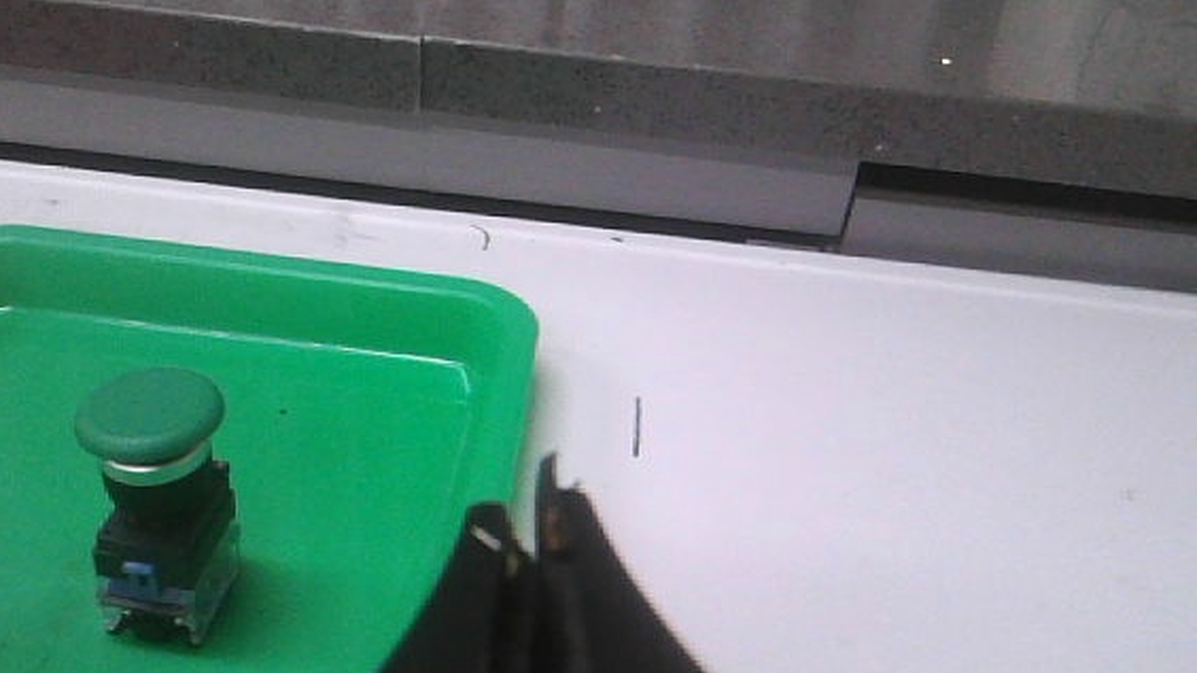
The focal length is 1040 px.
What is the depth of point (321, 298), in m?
0.438
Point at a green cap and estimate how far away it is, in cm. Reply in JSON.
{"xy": [151, 415], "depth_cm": 28.2}
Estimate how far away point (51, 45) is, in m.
0.534
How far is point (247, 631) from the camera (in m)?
0.313
